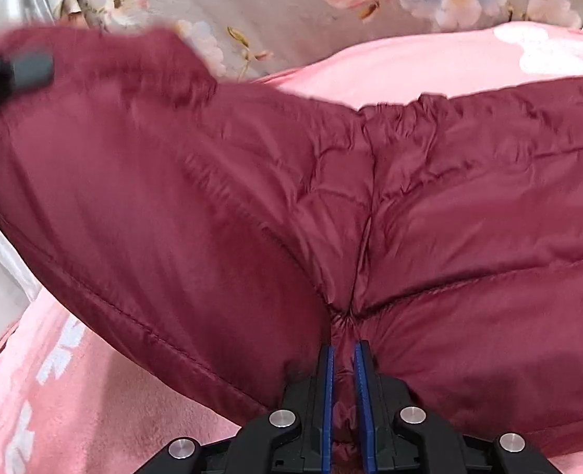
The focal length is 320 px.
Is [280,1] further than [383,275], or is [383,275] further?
[280,1]

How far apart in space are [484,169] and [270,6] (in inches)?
24.23

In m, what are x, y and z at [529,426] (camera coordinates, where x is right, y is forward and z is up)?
(0.073, 0.067, -0.058)

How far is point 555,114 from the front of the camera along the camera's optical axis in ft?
0.480

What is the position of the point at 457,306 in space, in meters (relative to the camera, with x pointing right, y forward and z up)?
(0.060, 0.104, -0.025)

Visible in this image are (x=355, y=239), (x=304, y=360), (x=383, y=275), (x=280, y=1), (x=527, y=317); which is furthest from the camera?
(x=280, y=1)

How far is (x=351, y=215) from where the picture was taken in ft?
0.540

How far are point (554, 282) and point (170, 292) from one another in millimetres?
133

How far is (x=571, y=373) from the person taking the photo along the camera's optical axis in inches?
2.50

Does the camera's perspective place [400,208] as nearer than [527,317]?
No

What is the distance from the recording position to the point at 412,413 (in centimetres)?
6.7

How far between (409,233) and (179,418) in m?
0.159

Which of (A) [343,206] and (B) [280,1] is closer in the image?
(A) [343,206]

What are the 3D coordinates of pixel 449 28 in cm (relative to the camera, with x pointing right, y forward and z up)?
(29.9, 50.9, 44.7)

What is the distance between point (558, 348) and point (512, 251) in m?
0.046

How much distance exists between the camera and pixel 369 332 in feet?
0.407

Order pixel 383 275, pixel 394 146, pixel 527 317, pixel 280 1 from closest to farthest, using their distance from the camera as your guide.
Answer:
pixel 527 317 → pixel 383 275 → pixel 394 146 → pixel 280 1

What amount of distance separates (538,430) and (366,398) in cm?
6.0

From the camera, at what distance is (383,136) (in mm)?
212

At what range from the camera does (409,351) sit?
105 millimetres

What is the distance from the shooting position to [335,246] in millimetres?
149

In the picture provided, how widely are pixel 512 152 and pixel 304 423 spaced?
0.170m

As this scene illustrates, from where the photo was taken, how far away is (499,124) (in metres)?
0.165
